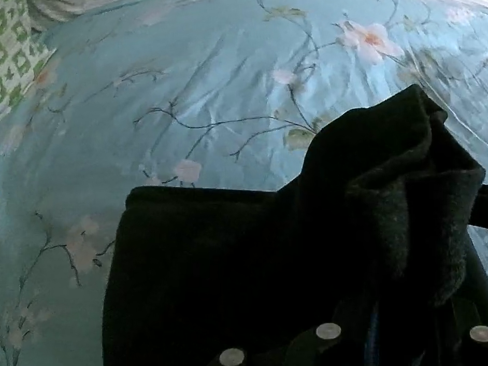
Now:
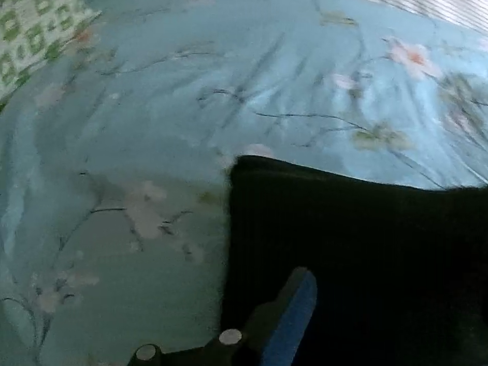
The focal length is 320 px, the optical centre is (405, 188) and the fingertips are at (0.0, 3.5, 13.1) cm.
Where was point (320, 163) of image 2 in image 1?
[247, 171]
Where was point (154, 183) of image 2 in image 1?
[90, 216]
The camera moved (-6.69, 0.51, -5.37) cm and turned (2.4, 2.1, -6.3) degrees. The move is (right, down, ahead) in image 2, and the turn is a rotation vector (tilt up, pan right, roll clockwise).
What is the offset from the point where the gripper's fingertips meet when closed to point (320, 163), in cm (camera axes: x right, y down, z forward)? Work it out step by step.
In image 1: (247, 171)
Lens distortion: too large to triangulate
Estimated depth ~ 32.2 cm
Right of the camera ~ -8.8 cm
Down from the camera ~ -2.6 cm
From the fingertips = (right, down, depth) - fingertips = (-8.8, -2.6, 32.2) - (0.0, 3.5, 13.1) = (-8.8, -6.1, 19.1) cm
Between the fingers? no
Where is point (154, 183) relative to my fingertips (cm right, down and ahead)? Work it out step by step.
In image 1: (90, 216)
Lens distortion: too large to triangulate
Estimated depth ~ 22.5 cm
Right of the camera ~ -22.8 cm
Down from the camera ~ -0.5 cm
From the fingertips = (right, down, depth) - fingertips = (-22.8, -0.5, 22.5) - (0.0, 3.5, 13.1) = (-22.8, -4.0, 9.4) cm
Between the fingers? no
